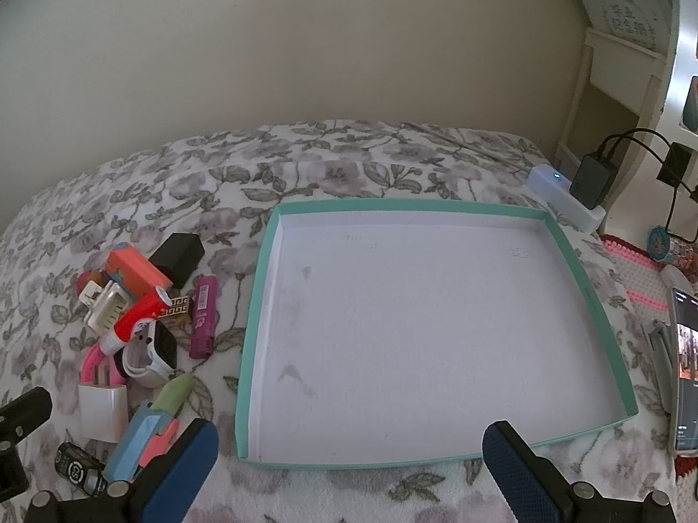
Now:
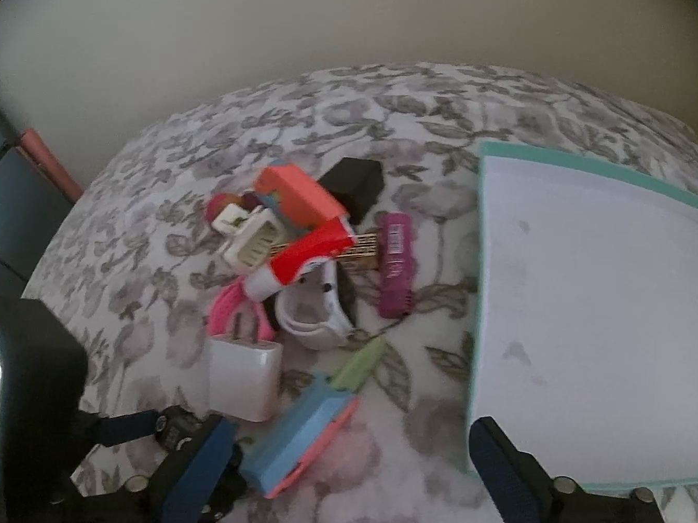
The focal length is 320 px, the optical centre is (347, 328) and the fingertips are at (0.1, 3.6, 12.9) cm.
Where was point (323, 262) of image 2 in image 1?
[148, 322]
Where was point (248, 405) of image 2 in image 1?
[108, 431]
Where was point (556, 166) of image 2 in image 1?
[346, 211]
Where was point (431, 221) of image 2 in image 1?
[233, 278]
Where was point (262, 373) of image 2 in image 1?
[112, 407]
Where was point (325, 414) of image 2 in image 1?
[147, 431]
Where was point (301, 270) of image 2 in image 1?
[134, 329]
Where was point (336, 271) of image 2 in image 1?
[155, 328]
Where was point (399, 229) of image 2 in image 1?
[206, 289]
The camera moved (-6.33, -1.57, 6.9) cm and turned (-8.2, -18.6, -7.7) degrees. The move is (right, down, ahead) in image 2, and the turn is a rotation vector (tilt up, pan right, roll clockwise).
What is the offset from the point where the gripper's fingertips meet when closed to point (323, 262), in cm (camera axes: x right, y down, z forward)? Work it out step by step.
Match in image 1: (148, 322)
Lens distortion: too large to triangulate
Estimated depth: about 18.7 cm
Right of the camera = (x - centre x) * depth / focal length = (323 - 347) * 18.7 / 320 = -1.4 cm
Down from the camera = (y - centre y) * depth / focal length = (262 - 328) * 18.7 / 320 = -3.9 cm
From the fingertips = (right, down, depth) - fingertips = (-1.4, -3.9, 18.7) - (0.1, 3.6, 12.9) = (-1.5, -7.5, 5.8) cm
Between the fingers? no
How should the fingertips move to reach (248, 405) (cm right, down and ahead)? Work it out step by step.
Match in image 1: (108, 431)
Lens distortion: too large to triangulate
Estimated depth: about 16.5 cm
Right of the camera: about -5.4 cm
Down from the camera: about 4.2 cm
From the fingertips = (right, down, depth) - fingertips = (-5.4, 4.2, 16.5) - (0.1, 3.6, 12.9) = (-5.5, 0.6, 3.6) cm
Between the fingers? no
